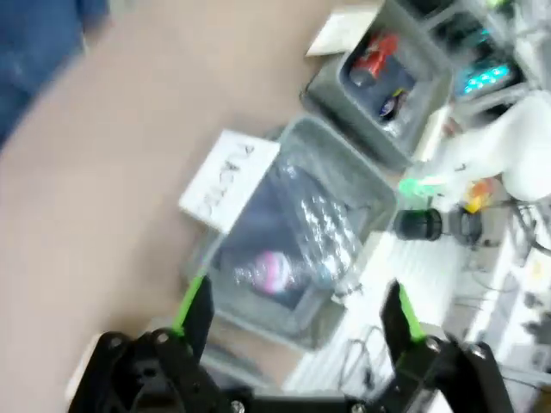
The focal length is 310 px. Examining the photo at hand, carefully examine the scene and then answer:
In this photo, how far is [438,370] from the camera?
8.6 centimetres

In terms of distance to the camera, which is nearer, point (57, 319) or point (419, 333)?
point (419, 333)

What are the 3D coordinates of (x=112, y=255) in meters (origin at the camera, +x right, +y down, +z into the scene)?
(-0.208, 0.056, 0.378)

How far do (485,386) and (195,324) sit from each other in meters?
0.107

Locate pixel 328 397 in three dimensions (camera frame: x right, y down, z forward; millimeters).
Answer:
(17, 51, 75)

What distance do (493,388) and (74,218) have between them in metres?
0.441

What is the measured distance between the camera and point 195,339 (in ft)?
0.374

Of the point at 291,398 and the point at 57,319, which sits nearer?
the point at 291,398

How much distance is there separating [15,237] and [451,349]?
1.472 feet

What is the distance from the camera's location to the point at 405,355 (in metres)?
0.088

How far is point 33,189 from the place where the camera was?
13.08 inches

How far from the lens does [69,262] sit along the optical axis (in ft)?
1.135

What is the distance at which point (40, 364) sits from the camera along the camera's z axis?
0.292 meters

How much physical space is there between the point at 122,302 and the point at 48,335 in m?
0.116

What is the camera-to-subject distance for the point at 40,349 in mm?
297

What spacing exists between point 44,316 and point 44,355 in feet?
0.176

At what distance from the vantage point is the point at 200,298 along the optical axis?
129mm

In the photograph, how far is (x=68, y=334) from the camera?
32.5 cm

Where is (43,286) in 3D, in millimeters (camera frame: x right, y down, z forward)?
(-288, 94, 320)

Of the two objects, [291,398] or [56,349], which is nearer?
[291,398]

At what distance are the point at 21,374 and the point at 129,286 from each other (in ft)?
0.675
